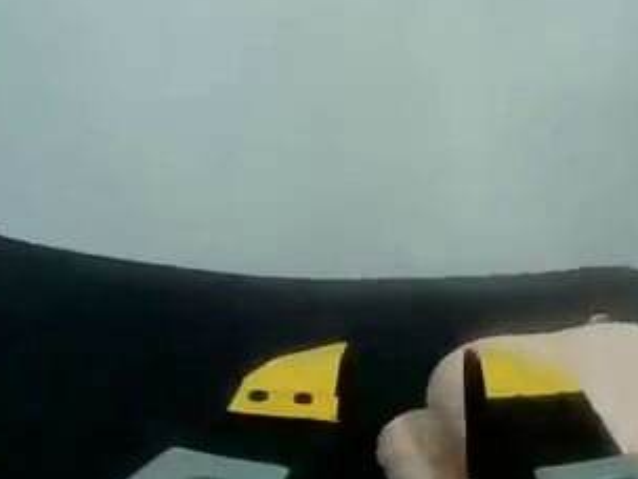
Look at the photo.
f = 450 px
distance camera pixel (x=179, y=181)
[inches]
~17.4 inches
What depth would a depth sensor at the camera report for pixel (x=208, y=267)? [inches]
~18.7 inches
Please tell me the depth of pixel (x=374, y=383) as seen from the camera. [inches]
~11.2 inches
